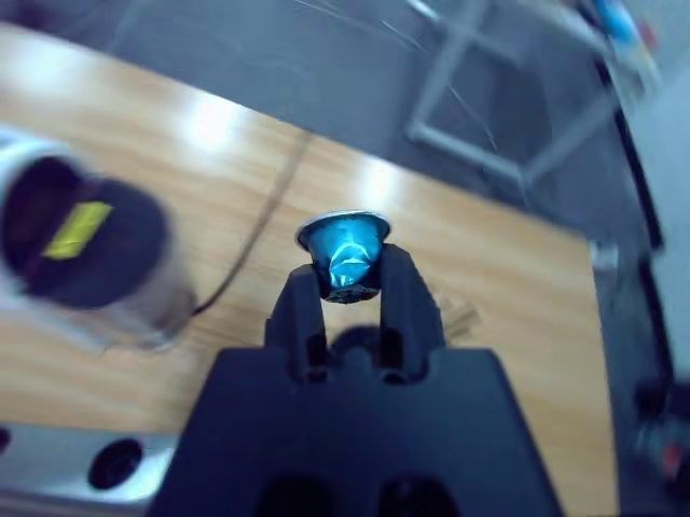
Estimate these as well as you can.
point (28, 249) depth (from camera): 0.201 meters
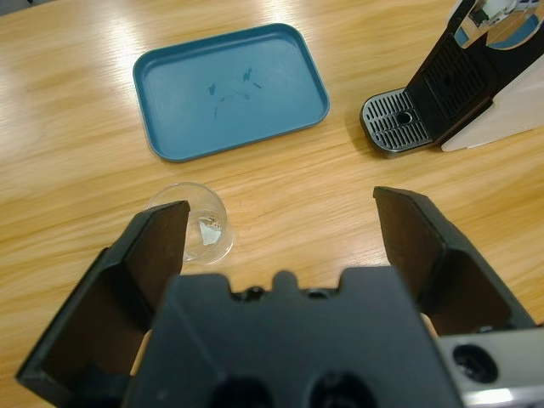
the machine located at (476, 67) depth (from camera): 0.234 meters
